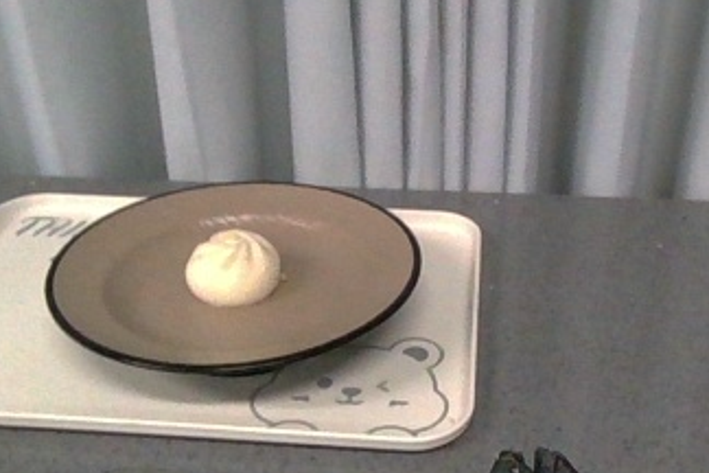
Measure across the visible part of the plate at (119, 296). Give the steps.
Real span ≈ 22.0 cm
Edge pixels: (47, 278), (416, 278)
Span in the image = 416 − 47 = 369 px
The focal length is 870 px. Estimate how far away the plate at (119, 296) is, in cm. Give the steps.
Distance from the camera = focal length × real span / span in the image = 870 × 22.0 / 369 = 51.9 cm
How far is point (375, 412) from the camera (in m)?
0.478
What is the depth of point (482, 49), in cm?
66.5
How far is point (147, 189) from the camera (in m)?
0.727
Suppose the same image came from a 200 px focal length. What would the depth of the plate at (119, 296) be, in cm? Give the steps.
Distance from the camera = focal length × real span / span in the image = 200 × 22.0 / 369 = 11.9 cm
